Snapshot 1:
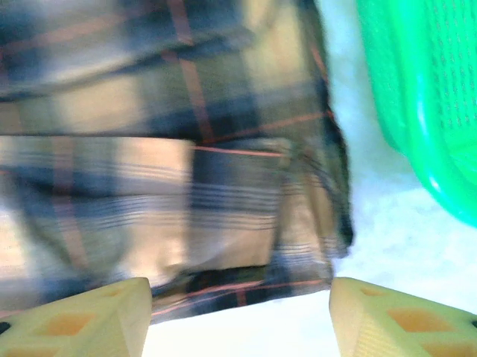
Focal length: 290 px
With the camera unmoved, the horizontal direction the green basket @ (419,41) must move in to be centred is left.
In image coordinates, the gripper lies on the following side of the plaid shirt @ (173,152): right.
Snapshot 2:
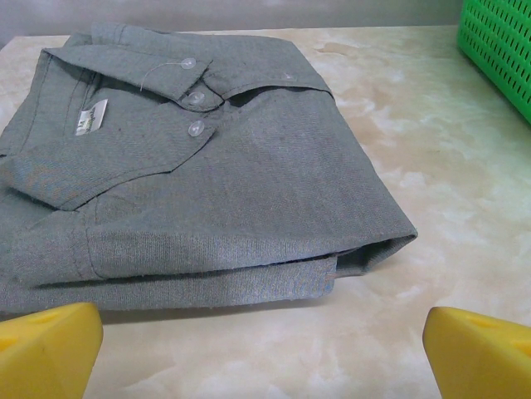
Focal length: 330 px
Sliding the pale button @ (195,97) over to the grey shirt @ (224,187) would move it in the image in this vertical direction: down.
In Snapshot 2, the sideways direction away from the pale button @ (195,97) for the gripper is right.
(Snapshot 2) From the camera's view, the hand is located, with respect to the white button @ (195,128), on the right.
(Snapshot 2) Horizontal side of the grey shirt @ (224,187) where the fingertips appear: right
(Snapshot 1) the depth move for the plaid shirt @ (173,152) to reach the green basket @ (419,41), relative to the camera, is closer
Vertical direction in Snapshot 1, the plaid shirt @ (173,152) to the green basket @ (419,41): up.
